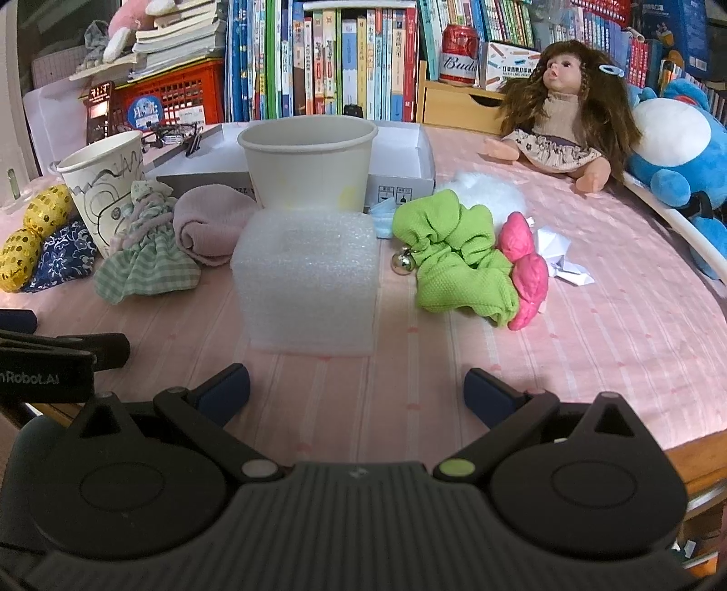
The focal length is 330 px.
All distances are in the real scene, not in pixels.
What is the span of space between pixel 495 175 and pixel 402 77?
0.316 m

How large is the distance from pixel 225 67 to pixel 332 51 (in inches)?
8.17

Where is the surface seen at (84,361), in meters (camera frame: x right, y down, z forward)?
(-0.119, 0.031, 0.108)

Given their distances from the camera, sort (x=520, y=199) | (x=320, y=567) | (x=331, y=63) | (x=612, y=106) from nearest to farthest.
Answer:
(x=320, y=567), (x=520, y=199), (x=612, y=106), (x=331, y=63)

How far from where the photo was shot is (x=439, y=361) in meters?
0.164

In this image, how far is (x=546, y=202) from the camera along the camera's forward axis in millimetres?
322

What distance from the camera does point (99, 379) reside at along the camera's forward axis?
14.1 centimetres

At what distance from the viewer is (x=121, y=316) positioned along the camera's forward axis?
17.8 cm

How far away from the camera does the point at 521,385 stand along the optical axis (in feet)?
0.498

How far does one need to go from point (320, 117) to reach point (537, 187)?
0.286 meters

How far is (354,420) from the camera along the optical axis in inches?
5.43

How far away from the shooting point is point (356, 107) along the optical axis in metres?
0.591

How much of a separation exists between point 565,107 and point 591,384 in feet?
1.371

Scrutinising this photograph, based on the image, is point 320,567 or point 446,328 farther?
point 446,328

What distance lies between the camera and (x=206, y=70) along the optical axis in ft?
1.593

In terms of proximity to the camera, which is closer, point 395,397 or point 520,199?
point 395,397

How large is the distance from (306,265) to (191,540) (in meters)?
0.108

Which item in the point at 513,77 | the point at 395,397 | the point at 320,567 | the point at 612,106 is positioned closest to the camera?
the point at 320,567

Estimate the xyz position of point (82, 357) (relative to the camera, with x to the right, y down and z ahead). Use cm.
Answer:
(-11.9, 2.9, 10.7)

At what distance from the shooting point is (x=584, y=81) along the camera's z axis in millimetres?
335

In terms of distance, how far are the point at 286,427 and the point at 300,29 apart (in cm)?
64.4

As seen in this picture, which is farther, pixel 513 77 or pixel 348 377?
pixel 513 77

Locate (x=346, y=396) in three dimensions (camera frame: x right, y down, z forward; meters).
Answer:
(-0.006, 0.048, 0.147)
